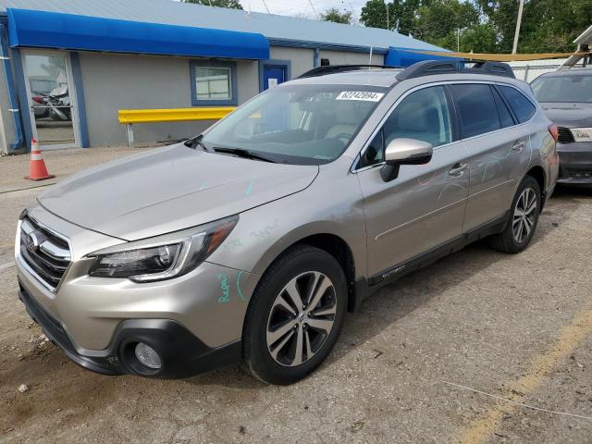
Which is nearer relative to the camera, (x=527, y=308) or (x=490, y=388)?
(x=490, y=388)

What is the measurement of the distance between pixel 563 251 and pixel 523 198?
0.80 metres

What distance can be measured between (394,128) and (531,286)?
192 centimetres

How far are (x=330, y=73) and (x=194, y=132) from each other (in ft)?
35.8

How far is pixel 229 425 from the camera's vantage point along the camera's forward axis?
2414 mm

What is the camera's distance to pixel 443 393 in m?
2.66

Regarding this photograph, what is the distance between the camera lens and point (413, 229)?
3.29 m

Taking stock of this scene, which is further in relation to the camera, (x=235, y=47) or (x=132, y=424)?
(x=235, y=47)

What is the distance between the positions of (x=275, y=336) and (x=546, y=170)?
3.65m

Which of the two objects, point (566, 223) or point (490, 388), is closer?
point (490, 388)

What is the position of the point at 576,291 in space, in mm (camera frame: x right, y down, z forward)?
(2288, 569, 3939)

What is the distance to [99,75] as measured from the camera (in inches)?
480

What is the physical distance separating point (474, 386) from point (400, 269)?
89 cm

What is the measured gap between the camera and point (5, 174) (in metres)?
9.03

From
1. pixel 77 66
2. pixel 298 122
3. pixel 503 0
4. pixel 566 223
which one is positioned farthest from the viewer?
pixel 503 0

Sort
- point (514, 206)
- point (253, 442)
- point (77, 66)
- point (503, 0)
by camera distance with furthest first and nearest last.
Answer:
point (503, 0) → point (77, 66) → point (514, 206) → point (253, 442)

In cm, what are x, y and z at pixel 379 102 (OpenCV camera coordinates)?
(56, -80, 323)

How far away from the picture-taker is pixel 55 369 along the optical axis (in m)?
2.89

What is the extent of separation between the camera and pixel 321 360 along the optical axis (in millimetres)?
2842

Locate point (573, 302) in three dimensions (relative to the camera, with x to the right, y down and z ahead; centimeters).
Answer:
(215, 63, 375)

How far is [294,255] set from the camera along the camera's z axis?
8.29 feet

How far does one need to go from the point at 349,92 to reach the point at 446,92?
0.85m

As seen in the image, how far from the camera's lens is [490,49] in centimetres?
4572
